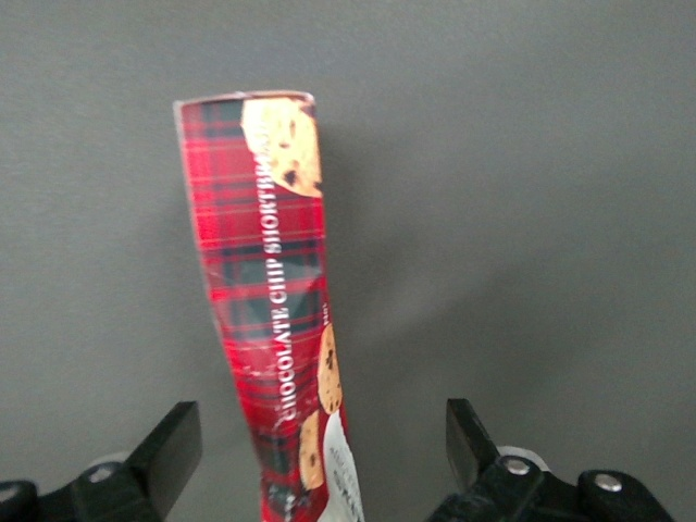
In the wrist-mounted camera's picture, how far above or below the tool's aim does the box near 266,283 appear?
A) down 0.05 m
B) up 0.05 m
B
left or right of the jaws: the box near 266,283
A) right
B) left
B
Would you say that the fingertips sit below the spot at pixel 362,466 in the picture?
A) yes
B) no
B
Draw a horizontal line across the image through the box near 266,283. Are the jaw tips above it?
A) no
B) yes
A
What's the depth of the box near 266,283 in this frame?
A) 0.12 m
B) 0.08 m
A
